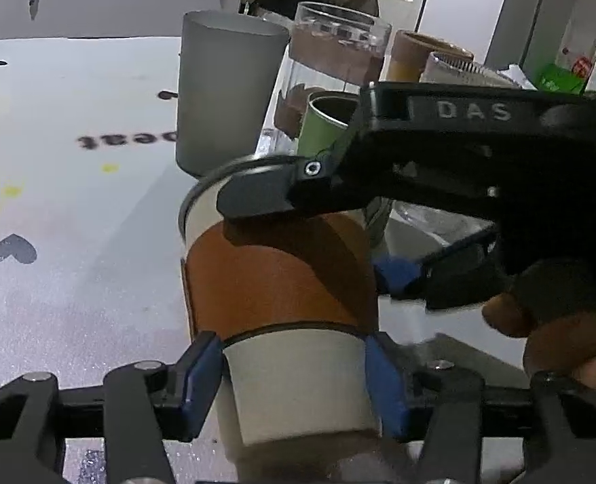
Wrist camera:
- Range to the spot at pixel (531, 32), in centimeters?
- 170.1 centimeters
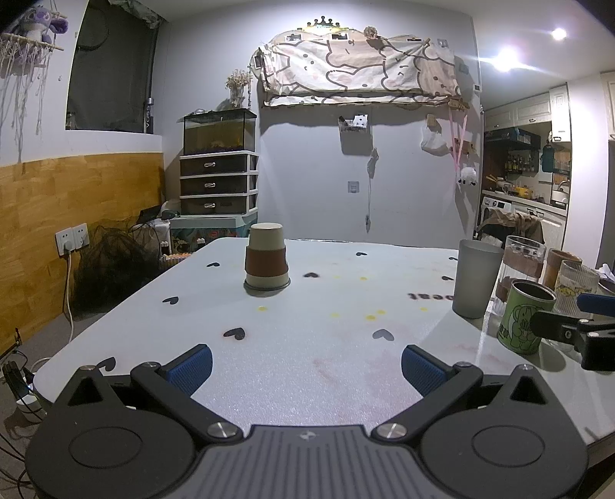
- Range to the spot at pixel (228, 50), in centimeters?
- 106.1 centimeters
